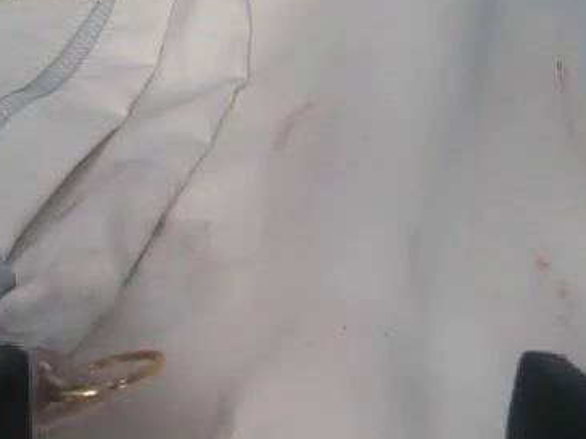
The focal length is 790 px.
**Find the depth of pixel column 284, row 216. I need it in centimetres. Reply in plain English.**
Pixel column 284, row 216 is at a depth of 27.5 centimetres.

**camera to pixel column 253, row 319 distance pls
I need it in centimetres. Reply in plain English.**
The depth of pixel column 253, row 319 is 25.8 centimetres.

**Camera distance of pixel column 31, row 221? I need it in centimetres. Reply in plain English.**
Relative to the camera, pixel column 31, row 221 sits at a depth of 25.7 centimetres.

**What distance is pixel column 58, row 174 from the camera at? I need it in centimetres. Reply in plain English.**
From where the picture was taken, pixel column 58, row 174 is about 26.7 centimetres away.

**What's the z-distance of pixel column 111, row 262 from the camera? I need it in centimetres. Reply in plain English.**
Relative to the camera, pixel column 111, row 262 sits at a depth of 25.0 centimetres.

